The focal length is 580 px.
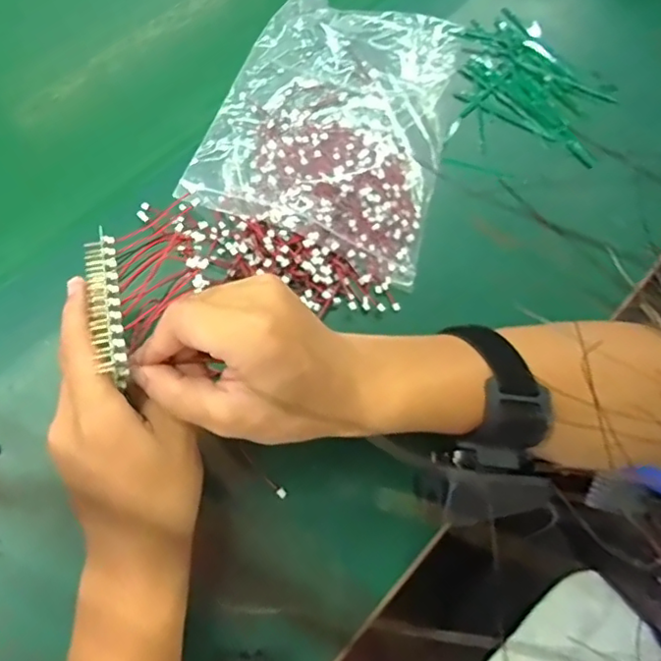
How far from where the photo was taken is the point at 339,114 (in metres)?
0.434

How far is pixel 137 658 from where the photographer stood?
269 millimetres

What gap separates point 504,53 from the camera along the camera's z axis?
1.598 feet

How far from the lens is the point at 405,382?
30.6 centimetres

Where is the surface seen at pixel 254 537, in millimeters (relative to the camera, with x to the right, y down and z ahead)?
(-46, 115, 349)

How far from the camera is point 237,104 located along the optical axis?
1.350 ft

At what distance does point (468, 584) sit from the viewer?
1.773 feet

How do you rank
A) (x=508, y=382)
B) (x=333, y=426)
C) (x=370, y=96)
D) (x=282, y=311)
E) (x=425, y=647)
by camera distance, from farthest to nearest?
(x=425, y=647) → (x=370, y=96) → (x=508, y=382) → (x=333, y=426) → (x=282, y=311)

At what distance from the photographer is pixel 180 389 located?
278 mm

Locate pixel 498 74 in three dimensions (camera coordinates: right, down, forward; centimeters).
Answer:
(13.7, -21.5, 48.1)

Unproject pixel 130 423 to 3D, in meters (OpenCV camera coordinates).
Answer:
(-0.095, 0.043, 0.270)

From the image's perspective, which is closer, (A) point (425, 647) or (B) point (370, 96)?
(B) point (370, 96)

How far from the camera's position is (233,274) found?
1.263 ft

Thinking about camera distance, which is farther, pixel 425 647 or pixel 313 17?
pixel 425 647

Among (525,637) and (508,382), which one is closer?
(508,382)

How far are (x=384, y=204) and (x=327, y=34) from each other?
0.166m

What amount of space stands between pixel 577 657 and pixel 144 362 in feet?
1.385

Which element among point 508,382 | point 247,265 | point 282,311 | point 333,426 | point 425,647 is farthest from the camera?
point 425,647

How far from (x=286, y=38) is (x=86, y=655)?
1.431ft

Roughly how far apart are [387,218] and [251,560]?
9.21 inches

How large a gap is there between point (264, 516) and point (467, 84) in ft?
1.191

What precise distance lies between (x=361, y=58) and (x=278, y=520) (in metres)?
0.352

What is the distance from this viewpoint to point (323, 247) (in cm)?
38.9
